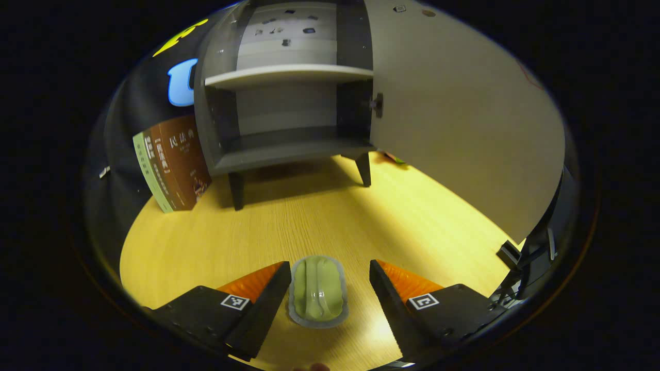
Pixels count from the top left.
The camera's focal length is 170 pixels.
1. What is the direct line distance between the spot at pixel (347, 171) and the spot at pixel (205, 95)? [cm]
Somewhere around 44 centimetres.
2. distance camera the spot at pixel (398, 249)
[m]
Around 0.25 metres.
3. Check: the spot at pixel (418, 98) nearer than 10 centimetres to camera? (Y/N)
N
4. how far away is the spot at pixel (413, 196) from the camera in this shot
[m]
Approximately 0.39 metres.
